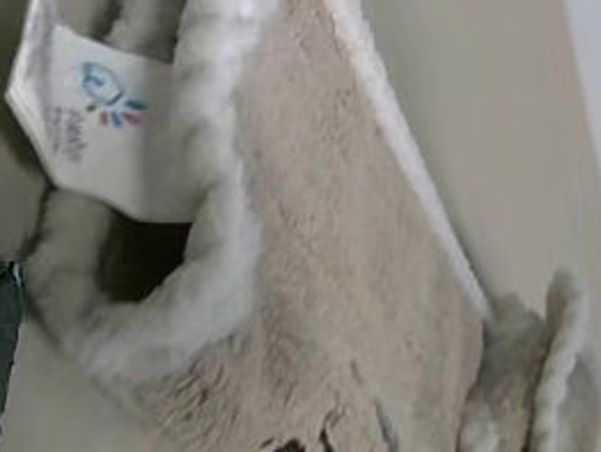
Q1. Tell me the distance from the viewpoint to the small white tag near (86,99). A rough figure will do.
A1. I'd say 10 cm.

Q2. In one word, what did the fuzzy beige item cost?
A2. Unknown

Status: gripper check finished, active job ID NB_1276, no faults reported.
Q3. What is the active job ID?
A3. NB_1276

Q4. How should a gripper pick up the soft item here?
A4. Pinch a thick fold of the fabric gently and lift slowly, without pulling on the label.

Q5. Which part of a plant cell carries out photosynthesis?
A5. The chloroplast

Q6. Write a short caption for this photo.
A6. A fuzzy beige item with fluffy white trim lies on a plain surface.

